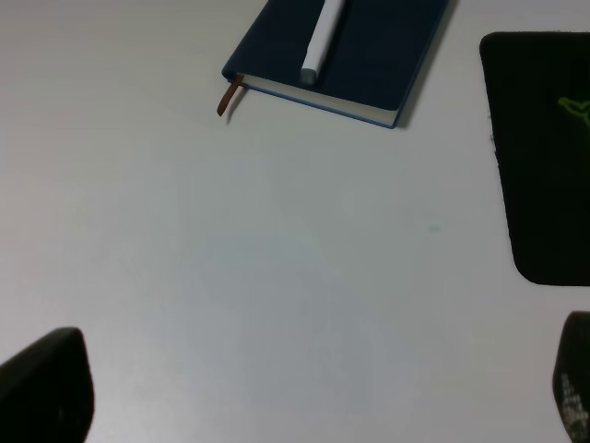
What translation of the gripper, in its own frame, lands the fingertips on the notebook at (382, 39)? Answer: 6.9 centimeters right, 3.3 centimeters up and 40.5 centimeters forward
